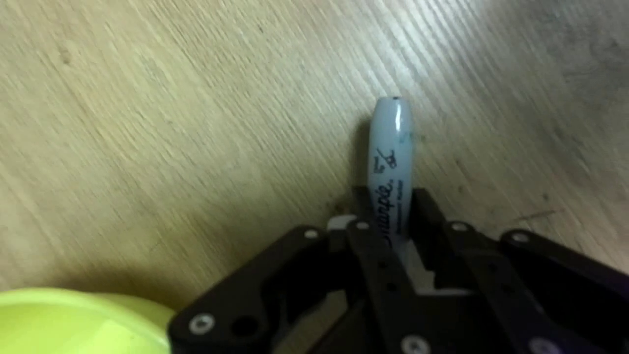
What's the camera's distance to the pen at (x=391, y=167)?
Somewhere near 15.5 cm.
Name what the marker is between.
the black gripper's jaws
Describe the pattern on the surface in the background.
streaky wood grain
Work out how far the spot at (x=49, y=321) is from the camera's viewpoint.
I'd say 19.8 cm.
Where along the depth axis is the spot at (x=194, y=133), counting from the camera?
Depth: 20.6 cm.
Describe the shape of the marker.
The marker is a long cylinder that tapers toward a blunt end.
